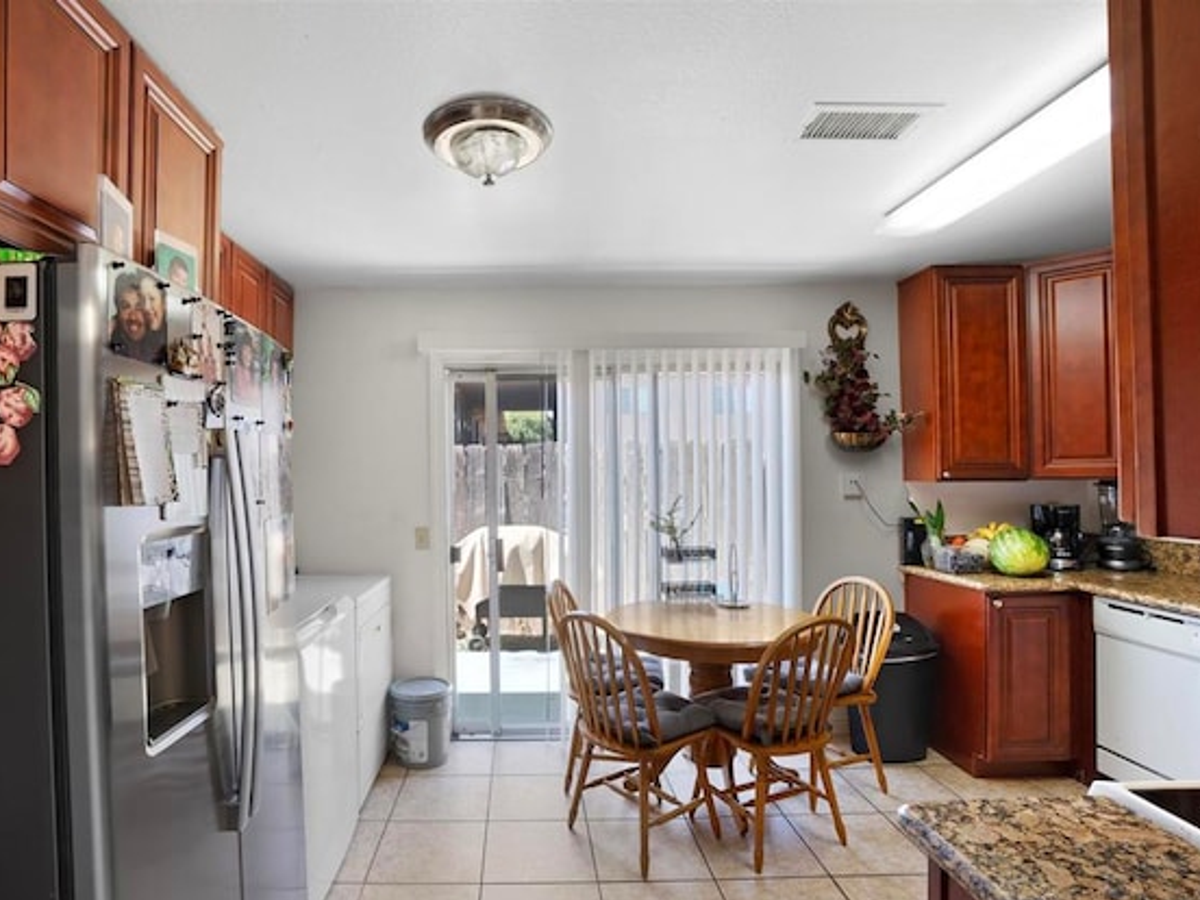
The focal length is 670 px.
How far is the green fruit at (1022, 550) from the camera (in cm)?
309.8
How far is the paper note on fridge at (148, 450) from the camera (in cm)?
113.7
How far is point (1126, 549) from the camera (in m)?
3.207
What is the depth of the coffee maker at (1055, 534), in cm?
337.7
